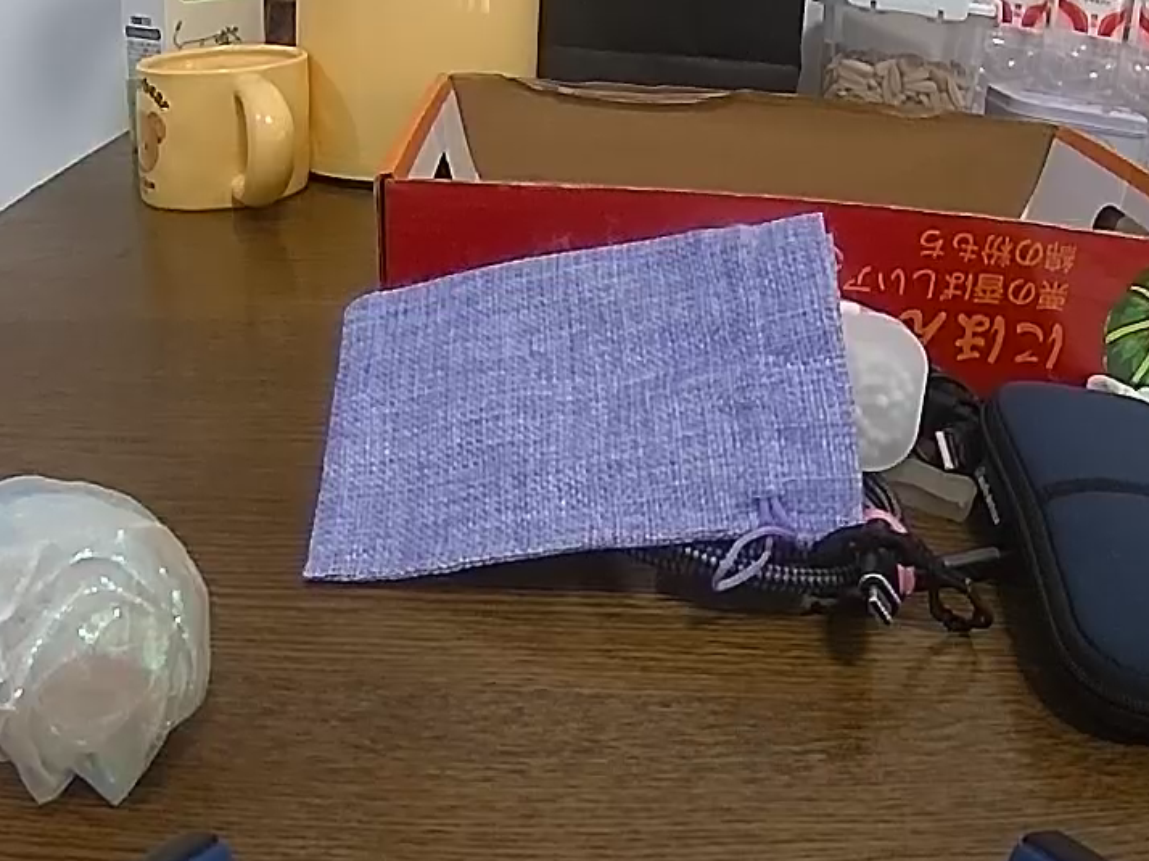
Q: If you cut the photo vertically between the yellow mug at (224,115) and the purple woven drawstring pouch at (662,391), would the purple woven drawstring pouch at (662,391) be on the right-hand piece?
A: Yes
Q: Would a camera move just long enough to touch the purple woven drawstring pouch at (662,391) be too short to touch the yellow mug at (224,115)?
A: Yes
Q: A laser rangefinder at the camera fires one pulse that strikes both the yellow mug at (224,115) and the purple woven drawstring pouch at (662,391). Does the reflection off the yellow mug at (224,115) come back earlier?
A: No
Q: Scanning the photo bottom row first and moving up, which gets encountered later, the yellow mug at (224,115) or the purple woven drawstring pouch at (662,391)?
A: The yellow mug
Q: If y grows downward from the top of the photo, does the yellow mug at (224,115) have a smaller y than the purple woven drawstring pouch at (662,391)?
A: Yes
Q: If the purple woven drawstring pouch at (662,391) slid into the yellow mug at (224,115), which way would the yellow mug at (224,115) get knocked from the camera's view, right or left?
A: Left
